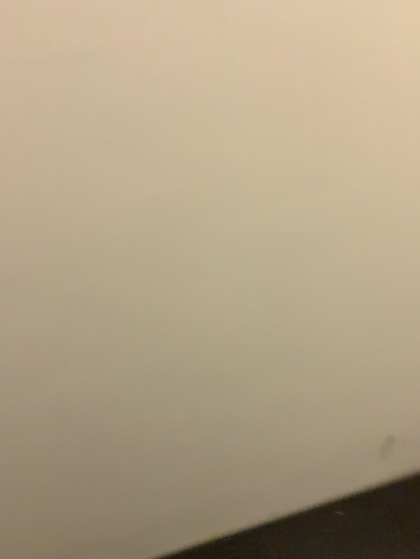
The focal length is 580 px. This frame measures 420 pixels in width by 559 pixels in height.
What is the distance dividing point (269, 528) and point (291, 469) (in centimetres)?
18

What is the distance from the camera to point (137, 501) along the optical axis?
104 cm

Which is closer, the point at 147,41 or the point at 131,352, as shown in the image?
the point at 147,41

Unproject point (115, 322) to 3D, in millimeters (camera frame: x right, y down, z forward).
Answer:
(-121, 56, 748)

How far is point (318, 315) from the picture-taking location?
0.84 meters

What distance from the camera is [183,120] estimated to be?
23.3 inches

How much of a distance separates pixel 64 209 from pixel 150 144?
0.38 feet

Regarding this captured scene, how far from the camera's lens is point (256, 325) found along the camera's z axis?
2.70 ft

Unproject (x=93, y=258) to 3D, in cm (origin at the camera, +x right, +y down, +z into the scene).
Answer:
(-13, -2, 67)

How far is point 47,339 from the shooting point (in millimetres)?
734

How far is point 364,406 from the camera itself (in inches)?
41.3

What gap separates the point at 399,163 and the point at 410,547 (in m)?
0.83

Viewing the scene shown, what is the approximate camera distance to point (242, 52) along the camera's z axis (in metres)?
0.57

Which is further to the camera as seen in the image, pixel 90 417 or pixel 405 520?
pixel 405 520

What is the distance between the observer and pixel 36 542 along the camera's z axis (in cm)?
103

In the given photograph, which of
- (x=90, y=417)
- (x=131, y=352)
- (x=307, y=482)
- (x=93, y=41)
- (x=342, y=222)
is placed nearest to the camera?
(x=93, y=41)

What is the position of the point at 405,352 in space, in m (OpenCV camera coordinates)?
(0.33, 0.12, 0.98)

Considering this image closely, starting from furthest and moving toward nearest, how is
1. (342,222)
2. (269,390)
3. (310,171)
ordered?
(269,390) > (342,222) > (310,171)

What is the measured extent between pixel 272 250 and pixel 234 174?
0.13 m

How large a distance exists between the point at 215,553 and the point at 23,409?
607mm

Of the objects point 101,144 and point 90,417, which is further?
point 90,417

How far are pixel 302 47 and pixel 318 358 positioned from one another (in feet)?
1.62

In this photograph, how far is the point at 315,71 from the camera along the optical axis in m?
0.60
